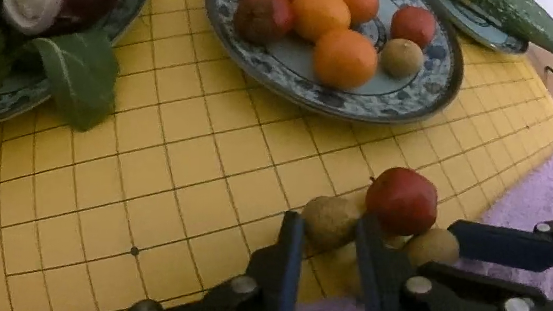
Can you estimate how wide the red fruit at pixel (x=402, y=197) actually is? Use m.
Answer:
about 0.031 m
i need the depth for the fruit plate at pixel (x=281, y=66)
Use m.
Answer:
about 0.167 m
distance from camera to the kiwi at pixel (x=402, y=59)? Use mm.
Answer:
about 178 mm
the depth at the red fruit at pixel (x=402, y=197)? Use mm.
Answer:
about 130 mm
